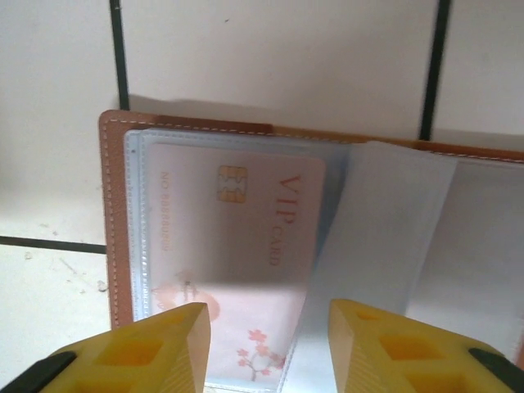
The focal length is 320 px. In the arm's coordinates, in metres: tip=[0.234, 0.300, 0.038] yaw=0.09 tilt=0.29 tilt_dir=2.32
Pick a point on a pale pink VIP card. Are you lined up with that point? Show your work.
Pale pink VIP card: at (246, 237)
Spot straight below the gripper: (276, 292)
Offset right in the image: about -0.009 m
Offset up in the image: about 0.019 m
Image right, in the arm's axes = (cos(yaw), sin(yaw)) = (cos(0.09), sin(0.09)) = (0.996, 0.090)
Image up, in the arm's axes = (-sin(yaw), cos(yaw)) = (-0.090, 0.996)
Move = offset right * image right + offset up * image up = -0.009 * (0.996, 0.090) + 0.019 * (-0.090, 0.996) = (-0.011, 0.018) m
New position = tip + move = (0.234, 0.300) + (-0.011, 0.018) = (0.223, 0.318) m
Distance to move = sqrt((-0.011)^2 + 0.018^2) = 0.021 m
Lined up (within 0.02 m)? 0.021 >= 0.02, so no
